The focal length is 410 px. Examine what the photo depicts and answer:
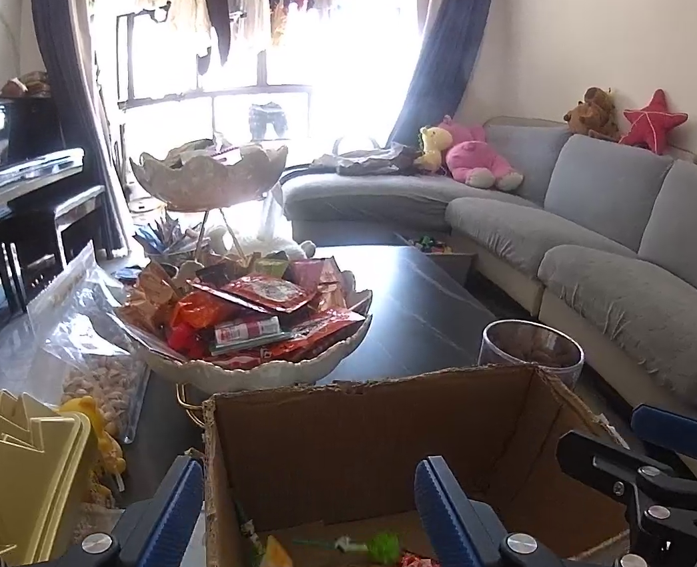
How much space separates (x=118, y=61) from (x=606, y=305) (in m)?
4.307

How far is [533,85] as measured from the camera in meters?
2.327

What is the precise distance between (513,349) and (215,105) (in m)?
4.043

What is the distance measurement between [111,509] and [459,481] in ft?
0.985

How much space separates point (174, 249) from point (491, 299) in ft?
4.607

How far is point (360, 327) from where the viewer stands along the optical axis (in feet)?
1.378

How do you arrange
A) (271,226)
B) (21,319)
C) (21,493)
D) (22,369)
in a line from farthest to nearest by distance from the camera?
1. (21,319)
2. (22,369)
3. (271,226)
4. (21,493)

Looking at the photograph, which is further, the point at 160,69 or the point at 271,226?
the point at 160,69

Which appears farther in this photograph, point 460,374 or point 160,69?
point 160,69

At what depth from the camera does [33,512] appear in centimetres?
16.2

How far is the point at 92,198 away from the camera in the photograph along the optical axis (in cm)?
192.4

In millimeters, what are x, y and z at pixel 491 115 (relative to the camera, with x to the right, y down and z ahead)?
(1044, -1255, 2701)

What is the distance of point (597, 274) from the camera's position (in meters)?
1.012

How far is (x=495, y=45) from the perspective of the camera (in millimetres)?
2499

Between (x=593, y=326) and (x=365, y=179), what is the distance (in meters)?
1.248

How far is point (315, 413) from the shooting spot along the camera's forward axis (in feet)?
0.790

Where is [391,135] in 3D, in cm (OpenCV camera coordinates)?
(29.9, -99.3, 260.7)

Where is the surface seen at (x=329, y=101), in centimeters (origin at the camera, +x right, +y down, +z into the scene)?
(-14.5, -181.0, 377.3)

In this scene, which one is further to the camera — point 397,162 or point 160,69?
point 160,69

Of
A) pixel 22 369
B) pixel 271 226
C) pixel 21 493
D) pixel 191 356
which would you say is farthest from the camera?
pixel 22 369

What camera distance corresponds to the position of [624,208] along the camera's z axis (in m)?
1.474

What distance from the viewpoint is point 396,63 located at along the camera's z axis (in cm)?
325.6

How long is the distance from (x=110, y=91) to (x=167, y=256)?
11.843 feet
